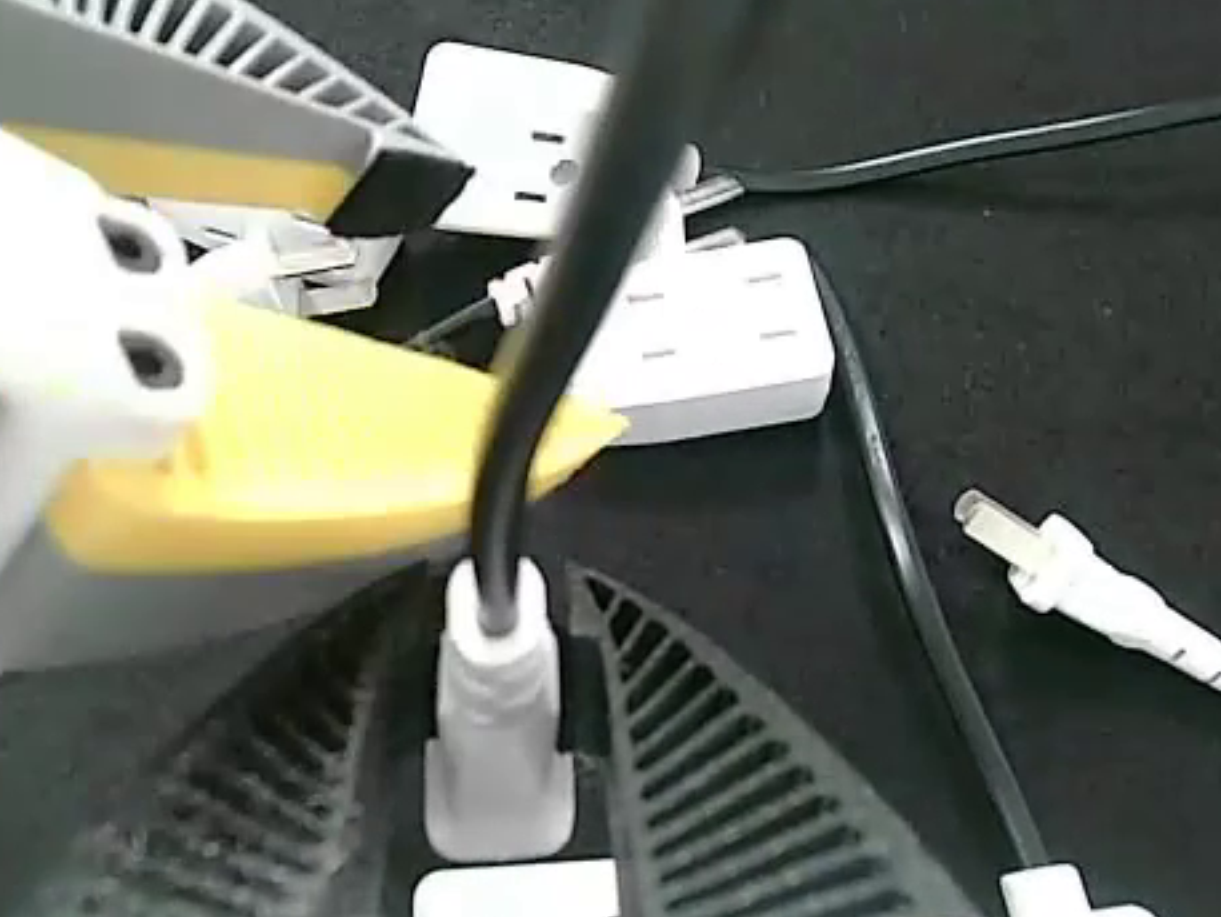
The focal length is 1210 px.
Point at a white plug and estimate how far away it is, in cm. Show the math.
Position in the image: (1059, 571)
Edges: (960, 496), (1206, 684)
Size in the image = sqrt((1206 - 960)^2 + (684 - 496)^2) = 310 px
Real size: about 5.2 cm
Distance = focal length * real size / size in the image = 1210 * 5.2 / 310 = 20.3 cm
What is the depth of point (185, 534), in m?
0.095
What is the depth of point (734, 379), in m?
0.212
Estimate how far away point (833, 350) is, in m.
0.237
